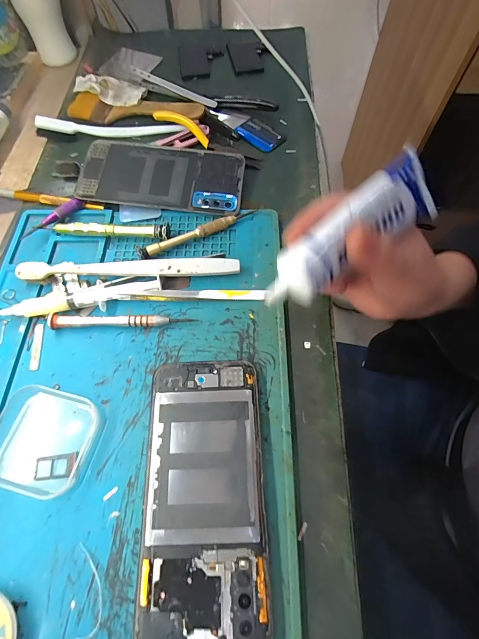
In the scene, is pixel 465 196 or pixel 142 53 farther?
pixel 465 196

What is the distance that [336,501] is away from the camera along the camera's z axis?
22.0cm

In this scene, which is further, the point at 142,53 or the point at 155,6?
the point at 155,6

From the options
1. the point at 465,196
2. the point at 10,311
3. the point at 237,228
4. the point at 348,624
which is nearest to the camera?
the point at 348,624

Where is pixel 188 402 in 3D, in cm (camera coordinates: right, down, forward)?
(-3.7, 5.7, 23.7)

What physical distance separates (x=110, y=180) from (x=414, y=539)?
1.661 feet

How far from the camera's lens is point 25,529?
21.2 cm

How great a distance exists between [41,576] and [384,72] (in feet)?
4.795

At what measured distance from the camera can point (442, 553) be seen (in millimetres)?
378

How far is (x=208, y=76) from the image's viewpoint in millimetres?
416

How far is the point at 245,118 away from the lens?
1.270 feet

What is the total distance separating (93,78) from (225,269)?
0.315m

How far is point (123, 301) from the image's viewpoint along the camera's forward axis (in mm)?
279

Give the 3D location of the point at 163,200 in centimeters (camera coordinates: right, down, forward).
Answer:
(-7.3, -11.4, 31.7)

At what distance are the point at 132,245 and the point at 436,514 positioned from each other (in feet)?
1.451

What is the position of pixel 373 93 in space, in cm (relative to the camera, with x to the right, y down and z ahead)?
(47.5, -81.4, 120.6)

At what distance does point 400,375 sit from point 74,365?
1.436 feet

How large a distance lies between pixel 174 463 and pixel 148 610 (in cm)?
7.4

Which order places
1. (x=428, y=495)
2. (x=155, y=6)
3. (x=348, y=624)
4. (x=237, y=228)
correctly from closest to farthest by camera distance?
1. (x=348, y=624)
2. (x=237, y=228)
3. (x=428, y=495)
4. (x=155, y=6)

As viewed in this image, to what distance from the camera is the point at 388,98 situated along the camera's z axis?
1.213m

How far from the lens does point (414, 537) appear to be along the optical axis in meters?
0.399

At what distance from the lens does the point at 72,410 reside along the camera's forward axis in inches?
9.53
